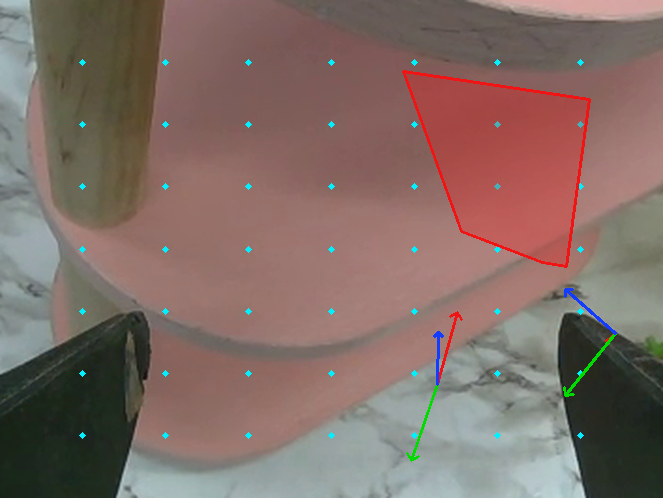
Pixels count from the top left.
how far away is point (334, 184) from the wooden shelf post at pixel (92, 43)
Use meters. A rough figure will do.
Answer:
about 0.12 m
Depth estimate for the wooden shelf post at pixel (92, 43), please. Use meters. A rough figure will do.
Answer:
about 0.18 m
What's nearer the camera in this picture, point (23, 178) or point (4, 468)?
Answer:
point (4, 468)
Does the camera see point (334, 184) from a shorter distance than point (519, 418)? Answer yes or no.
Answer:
yes
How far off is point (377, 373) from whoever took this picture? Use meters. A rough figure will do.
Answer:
about 0.44 m
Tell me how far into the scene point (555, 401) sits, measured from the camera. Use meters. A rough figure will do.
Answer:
about 0.49 m
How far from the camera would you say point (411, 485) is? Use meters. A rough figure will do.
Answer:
about 0.44 m
